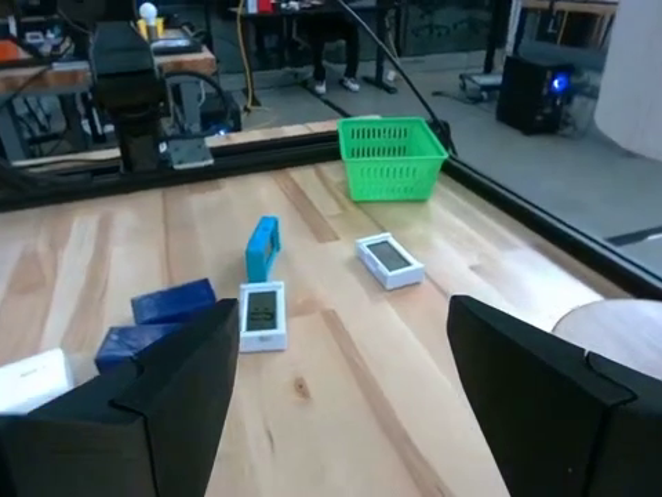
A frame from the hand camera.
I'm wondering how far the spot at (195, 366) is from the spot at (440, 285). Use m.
0.33 m
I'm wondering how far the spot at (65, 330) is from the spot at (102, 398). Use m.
0.33 m
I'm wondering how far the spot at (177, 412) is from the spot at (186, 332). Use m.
0.02 m
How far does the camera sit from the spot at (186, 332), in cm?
8 cm
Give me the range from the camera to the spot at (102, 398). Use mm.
60 mm
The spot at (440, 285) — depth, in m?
0.38 m
